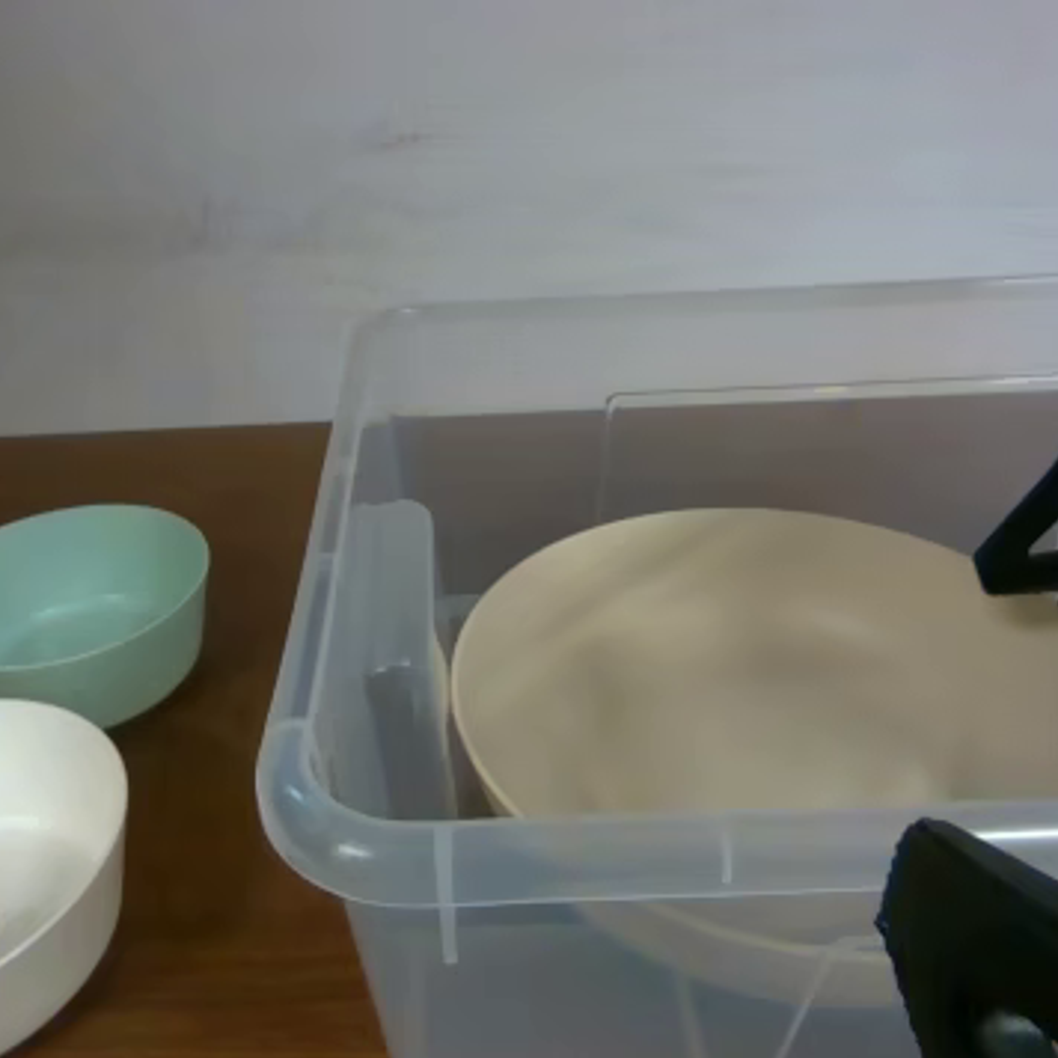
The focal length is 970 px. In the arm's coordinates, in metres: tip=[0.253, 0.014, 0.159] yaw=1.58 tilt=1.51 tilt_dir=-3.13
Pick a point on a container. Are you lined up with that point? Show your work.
Container: at (542, 417)
Where the gripper would land if lowered vertically: below the picture
Gap right in the picture ≈ 0.038 m
Gap up in the picture ≈ 0.284 m
Picture right, in the arm's axes = (cos(yaw), sin(yaw)) = (cos(1.58), sin(1.58)) = (-0.009, 1.000)
Picture up, in the arm's axes = (-sin(yaw), cos(yaw)) = (-1.000, -0.009)
Move = gap right · picture right + gap up · picture up = 0.038 · (-0.009, 1.000) + 0.284 · (-1.000, -0.009) = (-0.284, 0.035) m
Goal = tip + move = (0.253, 0.014) + (-0.284, 0.035) = (-0.031, 0.049) m
Distance to move = √((-0.284)² + 0.035²) = 0.286 m
Lined up (within 0.02 m)? 0.286 ≥ 0.02, so no
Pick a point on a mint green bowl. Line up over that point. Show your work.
Mint green bowl: at (54, 613)
Where the gripper would land if lowered vertically: below the picture
Gap right in the picture ≈ -0.178 m
Gap up in the picture ≈ 0.293 m
Picture right, in the arm's axes = (cos(yaw), sin(yaw)) = (cos(1.58), sin(1.58)) = (-0.009, 1.000)
Picture up, in the arm's axes = (-sin(yaw), cos(yaw)) = (-1.000, -0.009)
Move = gap right · picture right + gap up · picture up = -0.178 · (-0.009, 1.000) + 0.293 · (-1.000, -0.009) = (-0.291, -0.181) m
Goal = tip + move = (0.253, 0.014) + (-0.291, -0.181) = (-0.038, -0.167) m
Distance to move = √((-0.291)² + (-0.181)²) = 0.343 m
Lined up to begin with (within 0.02 m)? 0.343 ≥ 0.02, so no
